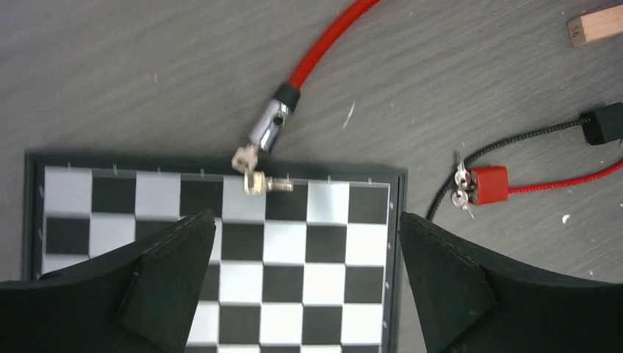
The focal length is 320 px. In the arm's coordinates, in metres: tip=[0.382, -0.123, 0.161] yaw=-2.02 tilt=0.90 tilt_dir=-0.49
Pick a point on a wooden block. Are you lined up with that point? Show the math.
Wooden block: pixel (596, 26)
Where the gripper would land, going straight down: (298, 202)
Gap right in the image ≈ 0.279 m
Gap up in the image ≈ 0.165 m
Image right, in the arm's axes = (cos(yaw), sin(yaw)) = (cos(-2.02), sin(-2.02)) = (-0.434, -0.901)
Image up, in the arm's axes = (-sin(yaw), cos(yaw)) = (0.901, -0.434)
Move = gap right × image right + gap up × image up = 0.279 × (-0.434, -0.901) + 0.165 × (0.901, -0.434) = (0.028, -0.323) m
Target = tip + move = (0.382, -0.123) + (0.028, -0.323) = (0.410, -0.446) m
Length of the move = √(0.028² + (-0.323)²) = 0.324 m
Lined up (within 0.02 m)? 0.324 ≥ 0.02, so no
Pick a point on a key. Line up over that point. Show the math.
Key: pixel (260, 184)
Where the gripper would land, going straight down: (298, 202)
Gap right in the image ≈ -0.032 m
Gap up in the image ≈ 0.016 m
Image right, in the arm's axes = (cos(yaw), sin(yaw)) = (cos(-2.02), sin(-2.02)) = (-0.434, -0.901)
Image up, in the arm's axes = (-sin(yaw), cos(yaw)) = (0.901, -0.434)
Move = gap right × image right + gap up × image up = -0.032 × (-0.434, -0.901) + 0.016 × (0.901, -0.434) = (0.028, 0.022) m
Target = tip + move = (0.382, -0.123) + (0.028, 0.022) = (0.410, -0.101) m
Length of the move = √(0.028² + 0.022²) = 0.036 m
Already lined up (within 0.02 m)? 0.036 ≥ 0.02, so no
